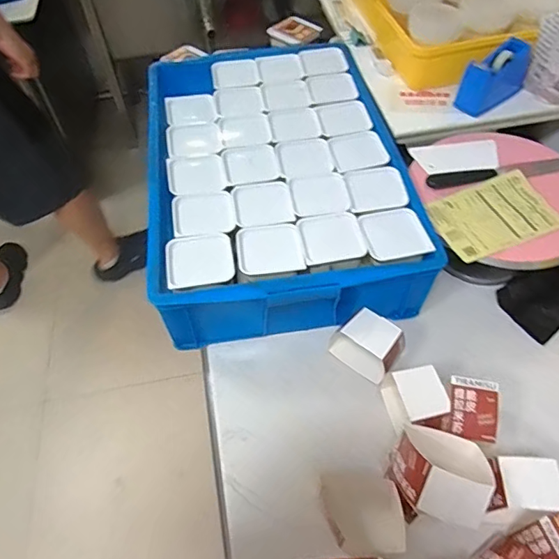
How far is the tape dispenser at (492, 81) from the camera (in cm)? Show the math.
Opposite edges: (453, 103), (531, 54)
Physical size ≈ 16.7 cm
Size in the image = √((531 − 453)² + (103 − 54)²) = 92 px
Focal length ≈ 480 px
Distance = focal length × physical size / size in the image = 480 × 16.7 / 92 = 87.1 cm
